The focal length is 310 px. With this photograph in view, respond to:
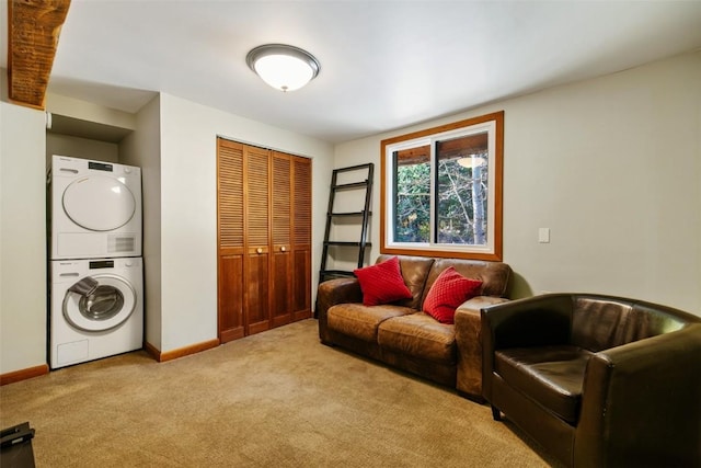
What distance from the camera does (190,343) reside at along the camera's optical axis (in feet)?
9.39

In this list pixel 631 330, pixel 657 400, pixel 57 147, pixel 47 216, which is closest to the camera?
pixel 657 400

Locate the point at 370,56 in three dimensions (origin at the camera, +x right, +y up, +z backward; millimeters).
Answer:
(138, 1212, -2088)

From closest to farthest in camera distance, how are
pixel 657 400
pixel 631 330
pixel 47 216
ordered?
pixel 657 400, pixel 631 330, pixel 47 216

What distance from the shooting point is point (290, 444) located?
1.63m

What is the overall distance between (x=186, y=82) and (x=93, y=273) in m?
1.84

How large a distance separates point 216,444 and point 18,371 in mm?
1940

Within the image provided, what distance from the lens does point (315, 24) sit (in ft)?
5.79

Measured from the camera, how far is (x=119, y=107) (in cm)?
301

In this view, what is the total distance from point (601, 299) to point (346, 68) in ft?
7.62

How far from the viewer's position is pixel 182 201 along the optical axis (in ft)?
9.24

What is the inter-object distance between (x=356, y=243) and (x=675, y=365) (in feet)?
9.45

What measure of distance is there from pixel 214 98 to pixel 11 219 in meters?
1.81

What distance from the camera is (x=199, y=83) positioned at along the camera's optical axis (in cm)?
251

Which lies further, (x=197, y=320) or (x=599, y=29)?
(x=197, y=320)

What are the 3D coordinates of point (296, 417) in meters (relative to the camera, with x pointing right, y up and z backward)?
(-0.33, -1.12, -1.87)

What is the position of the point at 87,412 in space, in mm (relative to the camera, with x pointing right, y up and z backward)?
(-1637, -1110, -1899)

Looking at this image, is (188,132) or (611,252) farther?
(188,132)

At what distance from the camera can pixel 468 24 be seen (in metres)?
1.76

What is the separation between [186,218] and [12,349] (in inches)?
60.6

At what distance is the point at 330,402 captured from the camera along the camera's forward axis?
79.7 inches

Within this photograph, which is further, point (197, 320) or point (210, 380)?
point (197, 320)

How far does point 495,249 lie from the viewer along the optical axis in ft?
9.29
